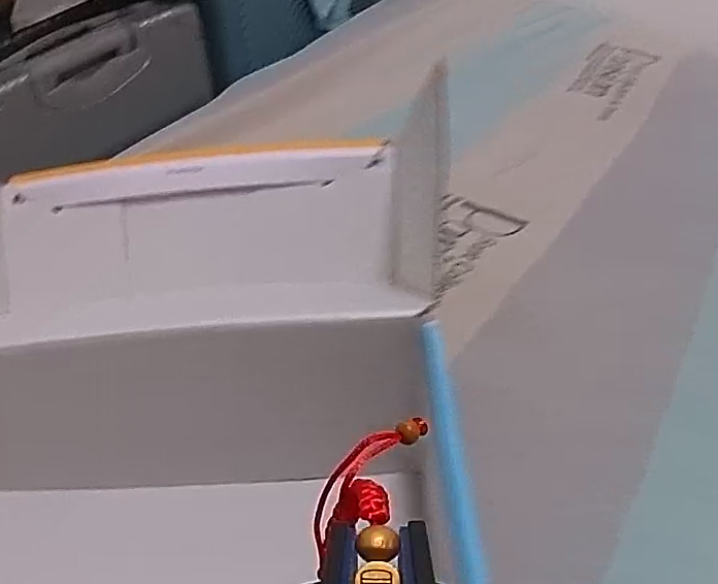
depth reading for the spot at pixel (411, 564) - 10.1 cm.
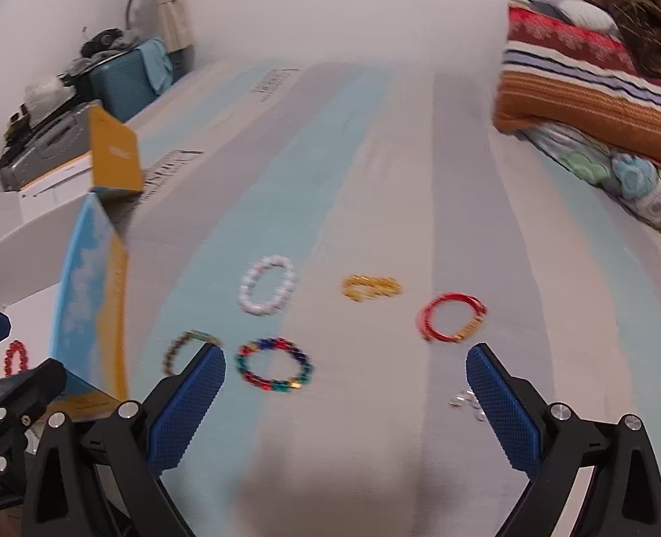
depth reading for the spot at pixel (285, 192) - 45.3 cm.
